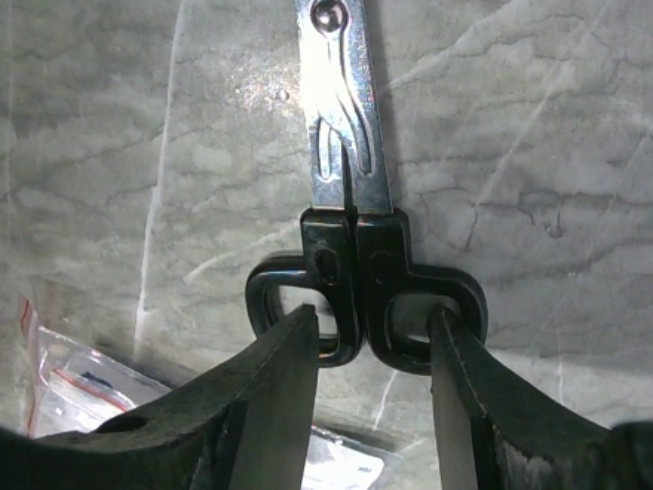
Q1. Who's closer to the camera, point [356, 9] or point [57, 178]? Tell me briefly.
A1. Point [356, 9] is closer to the camera.

Q2. Please tell me the depth of point [342, 361] as seen from the camera. Report lengths in centimeters. Tell me briefly.
A2. 16.0 centimetres, roughly.

Q3. Could you check if point [57, 109] is closer to the camera than 20 centimetres? Write 1 for yes and 0 for no.
A3. 1

Q4. Guess how far point [235, 416] is from the lens. Report lengths in centimeters. Tell me briefly.
A4. About 8.1 centimetres from the camera.

Q5. What distance is point [218, 92] from the camera at (centimeters)? Tell me briefly.
A5. I'd say 13.4 centimetres.

Q6. What's the z-distance of point [410, 472] from the camera (centimeters)? Tell me briefly.
A6. The depth is 18.2 centimetres.

